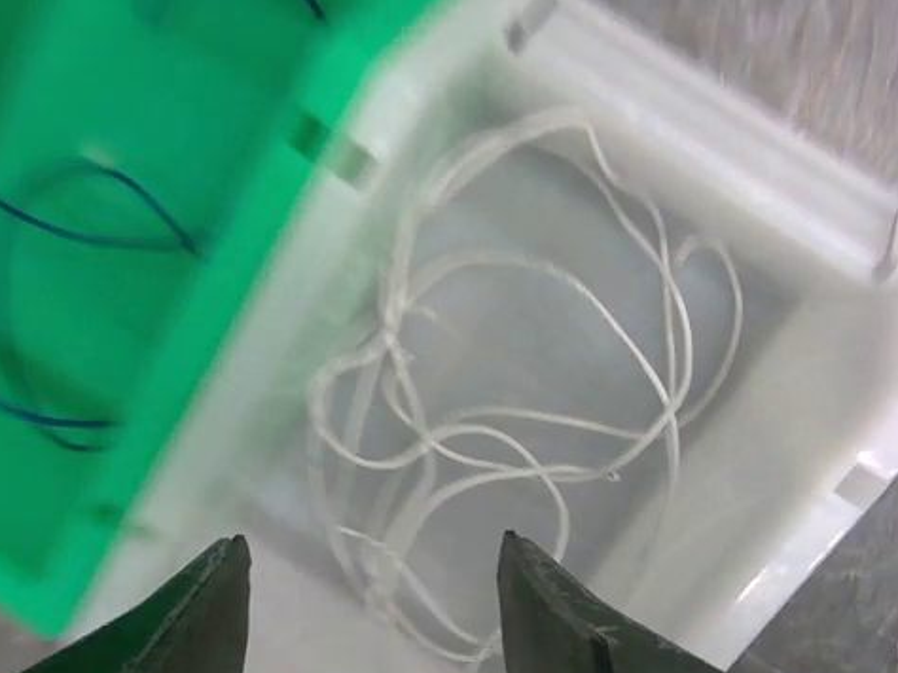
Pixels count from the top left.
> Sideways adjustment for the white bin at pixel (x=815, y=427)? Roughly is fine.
Right: 9 centimetres
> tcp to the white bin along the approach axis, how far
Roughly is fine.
Around 3 centimetres
